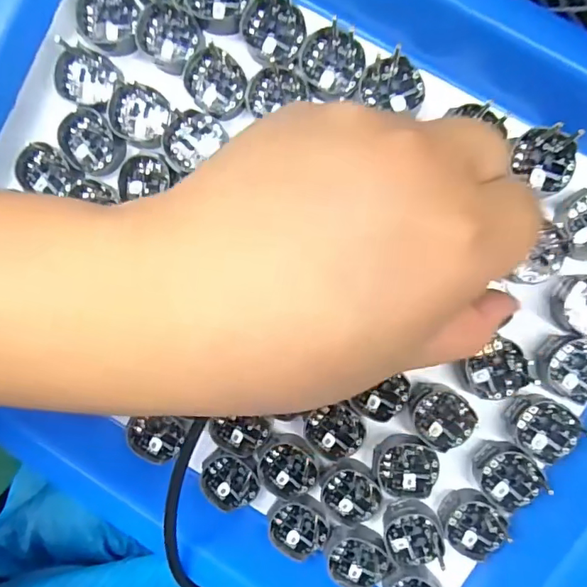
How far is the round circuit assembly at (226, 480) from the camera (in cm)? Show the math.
Edges: (226, 452), (227, 511)
True span ≈ 2.8 cm
Apparent span = √((227 - 226)² + (511 - 452)²) = 59 px
Focal length ≈ 490 px
Depth = focal length · true span / apparent span = 490 · 2.8 / 59 = 23.3 cm
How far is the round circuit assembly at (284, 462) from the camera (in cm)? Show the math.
Edges: (287, 433), (287, 499)
True span ≈ 3.0 cm
Apparent span = 499 - 433 = 66 px
Depth = focal length · true span / apparent span = 490 · 3.0 / 66 = 22.3 cm
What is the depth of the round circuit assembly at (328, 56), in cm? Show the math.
Edges: (334, 20), (334, 100)
True span ≈ 3.4 cm
Apparent span = 100 - 20 = 80 px
Depth = focal length · true span / apparent span = 490 · 3.4 / 80 = 20.8 cm
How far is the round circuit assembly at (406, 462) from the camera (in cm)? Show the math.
Edges: (372, 466), (439, 466)
True span ≈ 3.1 cm
Apparent span = 439 - 372 = 67 px
Depth = focal length · true span / apparent span = 490 · 3.1 / 67 = 22.7 cm
